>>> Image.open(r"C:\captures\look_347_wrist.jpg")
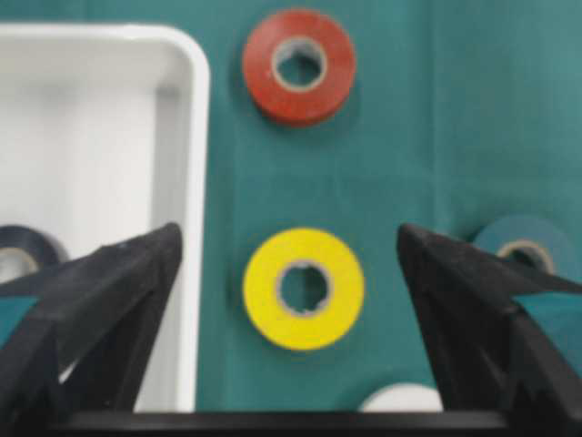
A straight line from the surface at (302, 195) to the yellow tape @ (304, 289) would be 6.3 cm long.
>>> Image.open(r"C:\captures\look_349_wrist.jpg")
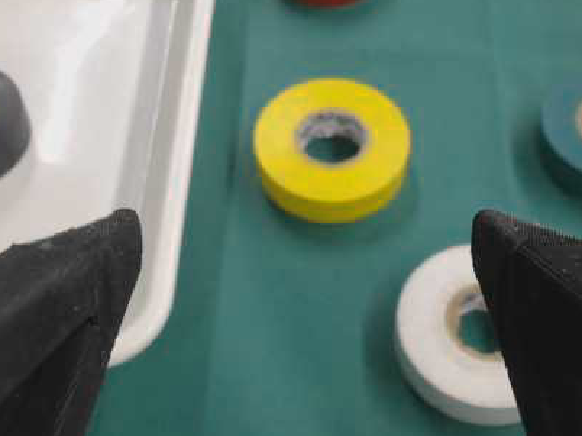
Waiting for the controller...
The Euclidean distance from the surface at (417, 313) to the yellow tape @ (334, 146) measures 11.1 cm.
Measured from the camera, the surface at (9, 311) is 10.8 cm away.
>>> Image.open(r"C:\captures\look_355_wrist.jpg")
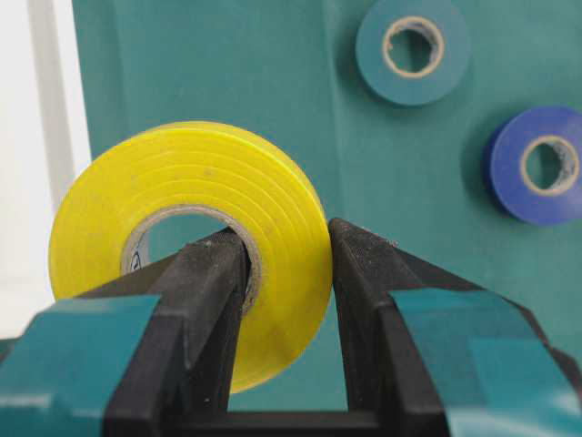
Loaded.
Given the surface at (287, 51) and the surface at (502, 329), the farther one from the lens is the surface at (287, 51).
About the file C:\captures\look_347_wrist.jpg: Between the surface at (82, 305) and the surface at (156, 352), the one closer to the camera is the surface at (82, 305).
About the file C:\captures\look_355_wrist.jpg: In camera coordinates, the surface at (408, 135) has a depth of 38.0 cm.
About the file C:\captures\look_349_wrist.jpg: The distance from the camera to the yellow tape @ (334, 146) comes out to 46.4 cm.
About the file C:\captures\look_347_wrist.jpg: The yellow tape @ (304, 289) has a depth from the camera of 38.3 cm.
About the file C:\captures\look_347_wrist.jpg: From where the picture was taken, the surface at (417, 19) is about 41.1 cm away.
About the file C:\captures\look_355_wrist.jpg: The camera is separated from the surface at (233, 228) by 14.7 cm.
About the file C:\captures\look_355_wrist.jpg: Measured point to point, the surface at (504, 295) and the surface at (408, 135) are 12.5 cm apart.
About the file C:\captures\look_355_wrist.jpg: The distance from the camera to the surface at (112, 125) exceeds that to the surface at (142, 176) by 23.9 cm.
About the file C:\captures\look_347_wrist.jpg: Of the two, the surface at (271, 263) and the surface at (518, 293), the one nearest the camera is the surface at (518, 293).
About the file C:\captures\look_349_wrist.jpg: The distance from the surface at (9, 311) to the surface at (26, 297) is 0.5 cm.
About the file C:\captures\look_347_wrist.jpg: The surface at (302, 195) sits 39.4 cm from the camera.
